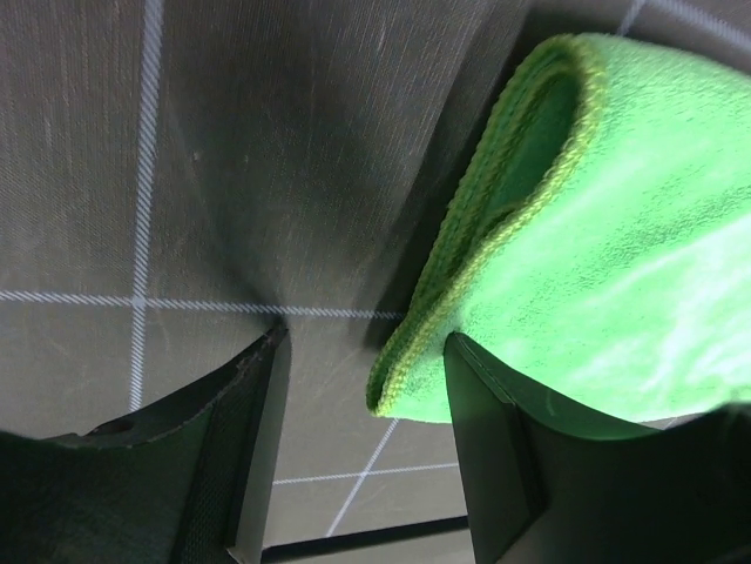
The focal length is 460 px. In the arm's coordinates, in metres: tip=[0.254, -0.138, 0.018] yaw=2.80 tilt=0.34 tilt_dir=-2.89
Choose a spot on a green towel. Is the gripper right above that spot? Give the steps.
Green towel: pixel (590, 255)
Where the gripper would land: (358, 321)
Gap right in the picture: about 0.069 m
Gap up in the picture: about 0.028 m
Picture right, in the arm's axes = (cos(yaw), sin(yaw)) = (cos(2.80), sin(2.80)) = (-0.942, 0.335)
Picture up, in the arm's axes = (-sin(yaw), cos(yaw)) = (-0.335, -0.942)
Move = gap right * picture right + gap up * picture up = 0.069 * (-0.942, 0.335) + 0.028 * (-0.335, -0.942) = (-0.074, -0.003) m
Target = tip + move = (0.254, -0.138) + (-0.074, -0.003) = (0.180, -0.141) m
Distance to move = sqrt((-0.074)^2 + (-0.003)^2) = 0.074 m
Lined up (within 0.02 m)? 0.074 >= 0.02, so no
